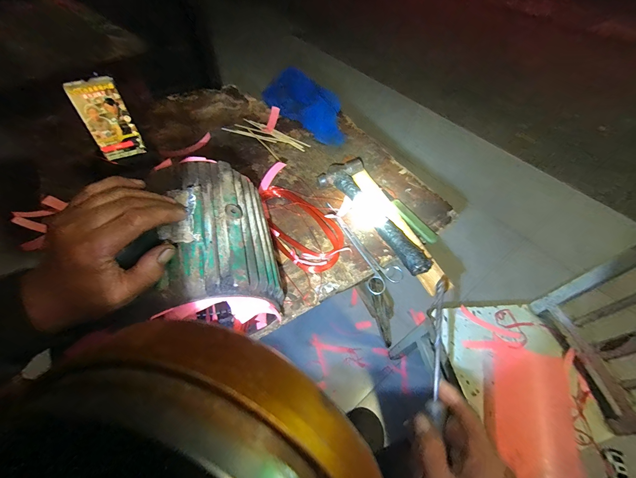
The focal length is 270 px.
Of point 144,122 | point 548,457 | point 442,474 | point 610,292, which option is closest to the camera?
point 442,474

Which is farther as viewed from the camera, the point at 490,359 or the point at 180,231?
the point at 490,359

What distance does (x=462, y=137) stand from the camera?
154.8 cm

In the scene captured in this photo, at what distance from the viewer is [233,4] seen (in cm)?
100.1

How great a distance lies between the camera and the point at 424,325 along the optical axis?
0.763 meters

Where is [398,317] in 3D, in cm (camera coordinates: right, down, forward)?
(30.8, 30.0, 104.4)

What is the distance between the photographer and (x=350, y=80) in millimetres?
1837

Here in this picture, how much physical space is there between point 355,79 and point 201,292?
194.0 centimetres

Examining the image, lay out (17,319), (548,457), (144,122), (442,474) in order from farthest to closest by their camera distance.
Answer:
(144,122) → (548,457) → (17,319) → (442,474)

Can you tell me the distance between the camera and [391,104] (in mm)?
1770

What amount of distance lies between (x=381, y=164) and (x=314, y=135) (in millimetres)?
198

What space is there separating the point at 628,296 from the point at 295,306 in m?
0.697

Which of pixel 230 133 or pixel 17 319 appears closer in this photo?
pixel 17 319

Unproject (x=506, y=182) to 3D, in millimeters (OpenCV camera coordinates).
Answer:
(942, -282, 1355)

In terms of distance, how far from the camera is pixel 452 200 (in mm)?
1539

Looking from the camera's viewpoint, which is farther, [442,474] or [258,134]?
[258,134]

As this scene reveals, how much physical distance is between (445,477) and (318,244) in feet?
1.186

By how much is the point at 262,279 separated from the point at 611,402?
800 millimetres

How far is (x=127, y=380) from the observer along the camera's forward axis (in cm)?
35.0

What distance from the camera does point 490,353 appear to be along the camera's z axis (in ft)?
2.065

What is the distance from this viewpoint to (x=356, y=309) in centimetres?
108.7

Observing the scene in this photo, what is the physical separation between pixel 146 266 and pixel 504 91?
1.982 meters

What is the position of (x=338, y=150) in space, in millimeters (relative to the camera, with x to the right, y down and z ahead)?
(52, -225, 688)
